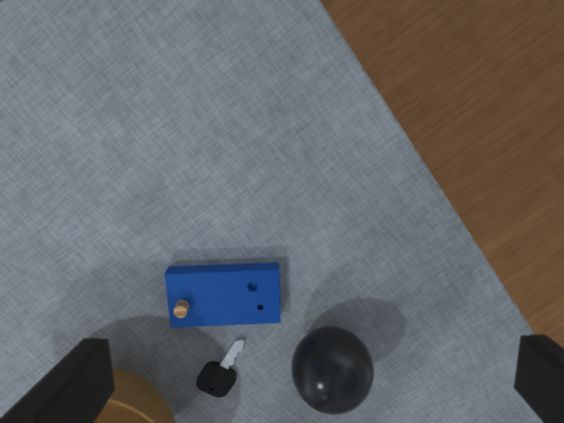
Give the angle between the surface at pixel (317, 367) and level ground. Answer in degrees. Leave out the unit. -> 48
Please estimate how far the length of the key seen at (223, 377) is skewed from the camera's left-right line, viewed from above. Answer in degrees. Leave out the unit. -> 59
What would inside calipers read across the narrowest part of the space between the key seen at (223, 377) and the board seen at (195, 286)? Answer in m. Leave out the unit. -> 0.02
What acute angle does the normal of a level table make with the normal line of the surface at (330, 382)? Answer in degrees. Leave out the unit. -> 24
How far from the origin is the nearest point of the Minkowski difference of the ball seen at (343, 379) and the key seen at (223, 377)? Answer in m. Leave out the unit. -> 0.04
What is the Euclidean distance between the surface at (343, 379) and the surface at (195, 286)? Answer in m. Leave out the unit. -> 0.11
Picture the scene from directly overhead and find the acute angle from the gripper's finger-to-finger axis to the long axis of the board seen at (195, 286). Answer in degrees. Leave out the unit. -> 0
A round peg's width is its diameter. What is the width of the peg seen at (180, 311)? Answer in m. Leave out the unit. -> 0.01
